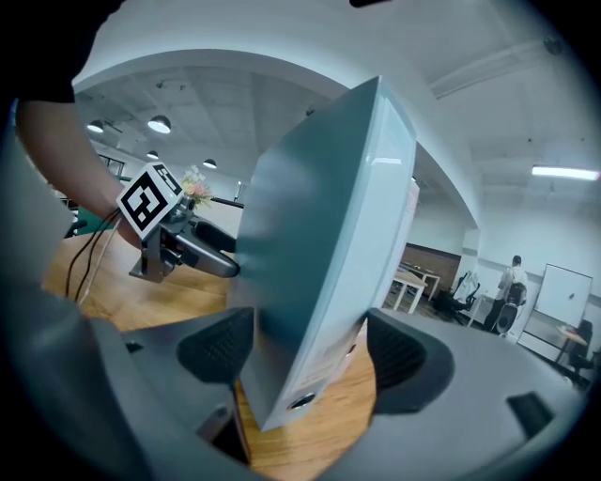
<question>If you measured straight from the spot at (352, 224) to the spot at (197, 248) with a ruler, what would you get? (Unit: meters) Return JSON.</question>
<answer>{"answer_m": 0.18}</answer>
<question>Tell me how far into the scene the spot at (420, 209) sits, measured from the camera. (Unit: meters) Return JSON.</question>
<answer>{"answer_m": 3.71}</answer>
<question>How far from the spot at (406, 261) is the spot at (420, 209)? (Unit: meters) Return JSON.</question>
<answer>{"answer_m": 1.70}</answer>
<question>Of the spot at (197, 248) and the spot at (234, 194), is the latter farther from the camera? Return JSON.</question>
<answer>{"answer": true}</answer>
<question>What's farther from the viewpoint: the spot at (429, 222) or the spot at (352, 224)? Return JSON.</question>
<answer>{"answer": "spot at (429, 222)"}</answer>
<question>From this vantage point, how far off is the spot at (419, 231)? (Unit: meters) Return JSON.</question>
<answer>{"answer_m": 3.62}</answer>
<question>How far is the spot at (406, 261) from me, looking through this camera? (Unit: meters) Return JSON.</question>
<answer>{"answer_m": 3.78}</answer>
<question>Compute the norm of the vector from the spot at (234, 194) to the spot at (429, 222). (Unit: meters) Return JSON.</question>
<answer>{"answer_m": 6.99}</answer>
